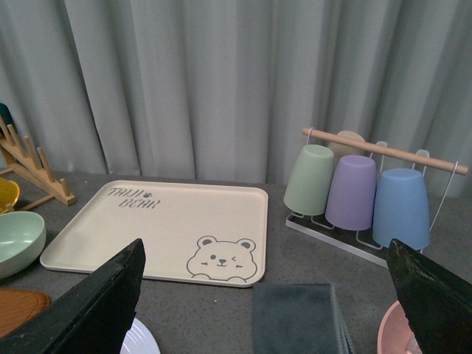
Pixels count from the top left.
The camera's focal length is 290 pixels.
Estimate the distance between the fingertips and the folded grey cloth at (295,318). 33.3 centimeters
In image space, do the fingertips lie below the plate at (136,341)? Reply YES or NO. NO
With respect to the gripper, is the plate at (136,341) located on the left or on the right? Left
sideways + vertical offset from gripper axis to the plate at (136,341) Left by 12.5 centimeters / down by 26.3 centimeters
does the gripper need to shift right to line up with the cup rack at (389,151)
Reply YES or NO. YES
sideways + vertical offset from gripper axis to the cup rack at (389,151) Right by 23.1 centimeters / down by 12.0 centimeters
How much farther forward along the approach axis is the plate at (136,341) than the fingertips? 12.4 centimeters
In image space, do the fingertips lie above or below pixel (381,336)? Above
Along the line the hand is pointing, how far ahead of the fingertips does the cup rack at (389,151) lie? 34.5 centimeters
